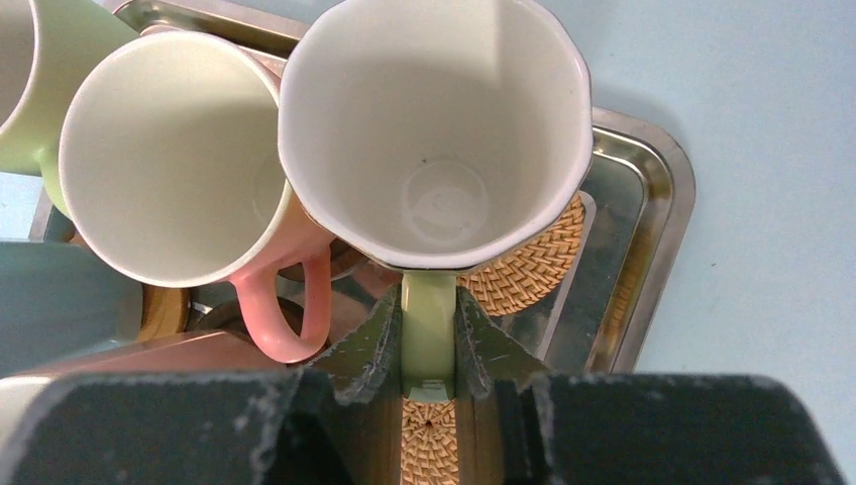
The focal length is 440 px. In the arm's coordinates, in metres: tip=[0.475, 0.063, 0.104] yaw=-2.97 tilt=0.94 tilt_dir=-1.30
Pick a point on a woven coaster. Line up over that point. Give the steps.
Woven coaster: pixel (521, 277)
Spot straight below the gripper: (453, 283)
Gap right in the picture ≈ 0.035 m
Gap up in the picture ≈ 0.003 m
Picture right, in the arm's axes = (cos(yaw), sin(yaw)) = (cos(-2.97), sin(-2.97)) = (-0.985, -0.171)
Picture up, in the arm's axes = (-sin(yaw), cos(yaw)) = (0.171, -0.985)
Move = gap right × picture right + gap up × picture up = 0.035 × (-0.985, -0.171) + 0.003 × (0.171, -0.985) = (-0.034, -0.009) m
Target = tip + move = (0.475, 0.063) + (-0.034, -0.009) = (0.441, 0.054) m
Length of the move = √((-0.034)² + (-0.009)²) = 0.035 m
Lined up to begin with (within 0.02 m)? 0.035 ≥ 0.02, so no
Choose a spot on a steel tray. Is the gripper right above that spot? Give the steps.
Steel tray: pixel (583, 328)
Spot straight below the gripper: (453, 283)
Gap right in the picture ≈ 0.068 m
Gap up in the picture ≈ -0.024 m
Picture right, in the arm's axes = (cos(yaw), sin(yaw)) = (cos(-2.97), sin(-2.97)) = (-0.985, -0.171)
Picture up, in the arm's axes = (-sin(yaw), cos(yaw)) = (0.171, -0.985)
Move = gap right × picture right + gap up × picture up = 0.068 × (-0.985, -0.171) + (-0.024) × (0.171, -0.985) = (-0.071, 0.012) m
Target = tip + move = (0.475, 0.063) + (-0.071, 0.012) = (0.404, 0.075) m
Length of the move = √((-0.071)² + 0.012²) = 0.072 m
Lined up (within 0.02 m)? 0.072 ≥ 0.02, so no
